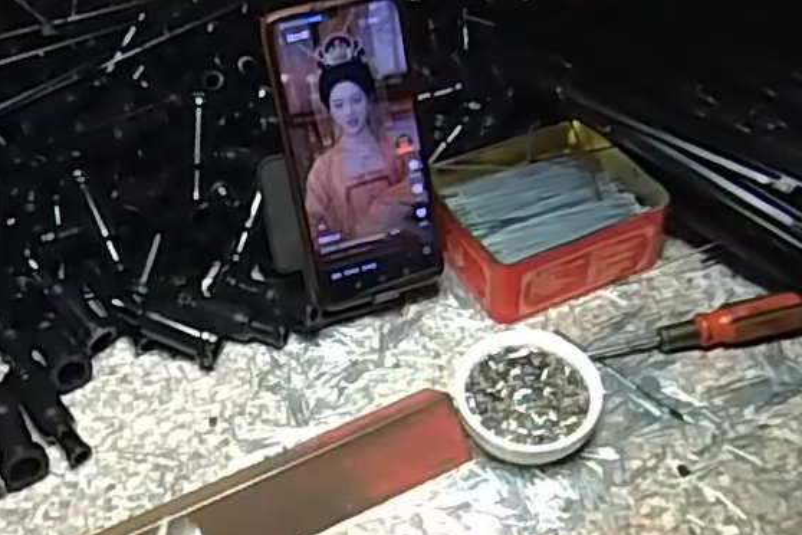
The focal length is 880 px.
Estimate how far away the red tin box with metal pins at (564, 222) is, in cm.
54.3
